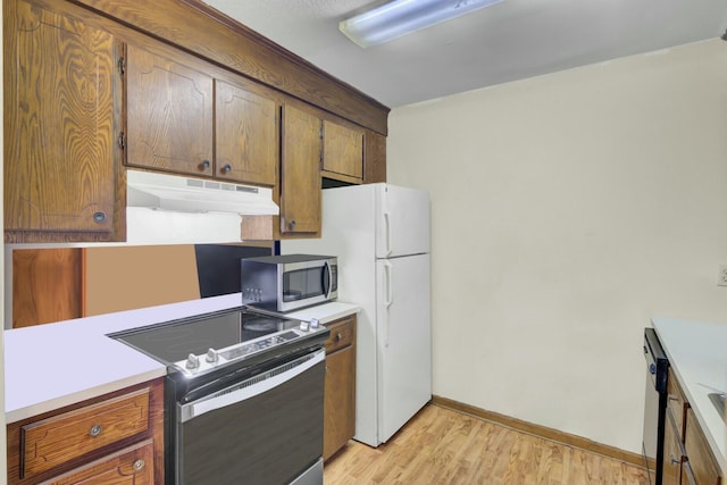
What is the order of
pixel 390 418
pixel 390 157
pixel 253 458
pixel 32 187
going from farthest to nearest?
1. pixel 390 157
2. pixel 390 418
3. pixel 253 458
4. pixel 32 187

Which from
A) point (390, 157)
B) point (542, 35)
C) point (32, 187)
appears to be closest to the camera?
point (32, 187)

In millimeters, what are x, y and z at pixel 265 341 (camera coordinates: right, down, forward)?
(-427, 429, 1629)

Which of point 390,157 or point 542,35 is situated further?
point 390,157

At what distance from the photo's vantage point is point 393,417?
95.2 inches

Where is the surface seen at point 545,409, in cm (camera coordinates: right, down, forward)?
(120, 110, 247)

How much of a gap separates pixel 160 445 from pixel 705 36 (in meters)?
3.13

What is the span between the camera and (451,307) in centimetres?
281

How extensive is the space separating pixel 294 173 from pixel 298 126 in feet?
0.92

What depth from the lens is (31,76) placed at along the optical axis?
1.24m

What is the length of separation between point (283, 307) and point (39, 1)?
1.57m

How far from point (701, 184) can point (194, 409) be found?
105 inches

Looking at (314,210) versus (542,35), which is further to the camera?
(314,210)

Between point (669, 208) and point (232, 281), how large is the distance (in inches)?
105

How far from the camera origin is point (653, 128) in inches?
82.9

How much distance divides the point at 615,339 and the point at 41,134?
2.93 m

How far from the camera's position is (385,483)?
6.68 ft

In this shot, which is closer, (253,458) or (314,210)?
(253,458)

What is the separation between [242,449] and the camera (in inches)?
59.2

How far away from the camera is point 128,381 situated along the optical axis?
124 cm

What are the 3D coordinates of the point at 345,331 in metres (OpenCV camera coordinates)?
(-0.11, 0.54, 2.27)

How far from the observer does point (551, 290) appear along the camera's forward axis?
7.98ft

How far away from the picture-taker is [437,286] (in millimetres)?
2871
